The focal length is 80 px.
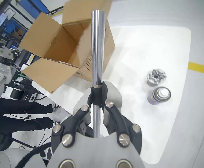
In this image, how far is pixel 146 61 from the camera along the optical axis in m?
0.35

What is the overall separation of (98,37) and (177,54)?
0.41 m

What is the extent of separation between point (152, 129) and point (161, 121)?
4.3 cm

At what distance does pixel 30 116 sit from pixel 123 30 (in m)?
2.14

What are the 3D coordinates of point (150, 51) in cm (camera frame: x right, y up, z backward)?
(24.2, 15.7, -35.3)

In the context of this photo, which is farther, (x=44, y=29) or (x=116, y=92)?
(x=44, y=29)

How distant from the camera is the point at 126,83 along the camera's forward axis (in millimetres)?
357

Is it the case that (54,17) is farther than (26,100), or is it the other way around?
(54,17)

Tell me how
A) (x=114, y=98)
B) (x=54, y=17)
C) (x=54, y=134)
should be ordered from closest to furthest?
(x=54, y=134) → (x=114, y=98) → (x=54, y=17)

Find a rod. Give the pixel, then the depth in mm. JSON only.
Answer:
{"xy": [97, 47], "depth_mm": 98}

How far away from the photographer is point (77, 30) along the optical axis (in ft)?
1.38

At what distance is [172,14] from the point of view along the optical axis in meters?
1.03

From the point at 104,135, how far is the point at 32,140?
1.77 metres

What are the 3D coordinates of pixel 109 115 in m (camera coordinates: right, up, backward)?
(0.010, -0.034, -0.083)

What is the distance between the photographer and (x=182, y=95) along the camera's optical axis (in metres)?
0.26

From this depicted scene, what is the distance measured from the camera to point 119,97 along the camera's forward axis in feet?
0.32

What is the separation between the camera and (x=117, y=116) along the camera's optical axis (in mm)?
74

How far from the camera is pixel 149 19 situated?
116.2 centimetres
